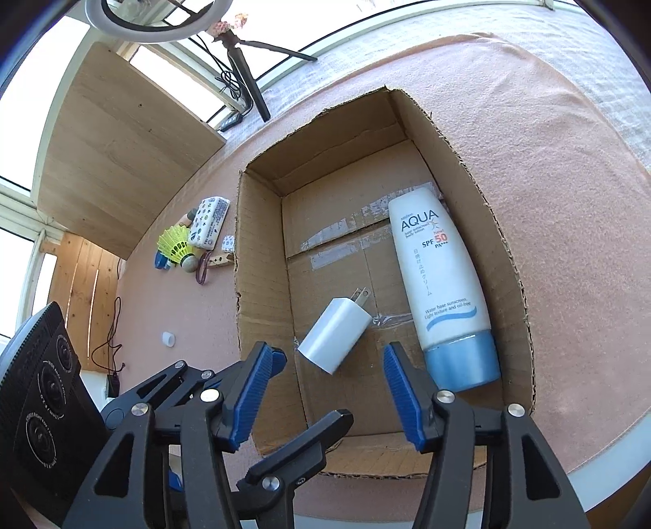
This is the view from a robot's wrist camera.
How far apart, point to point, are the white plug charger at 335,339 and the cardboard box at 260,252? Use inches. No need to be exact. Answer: 4 inches
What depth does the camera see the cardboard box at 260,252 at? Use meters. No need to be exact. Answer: 0.21 meters
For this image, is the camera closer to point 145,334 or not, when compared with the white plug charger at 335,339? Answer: no
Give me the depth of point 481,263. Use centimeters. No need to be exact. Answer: 13 centimeters
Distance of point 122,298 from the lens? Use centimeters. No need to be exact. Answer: 58 centimeters
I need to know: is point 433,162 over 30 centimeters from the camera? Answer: no
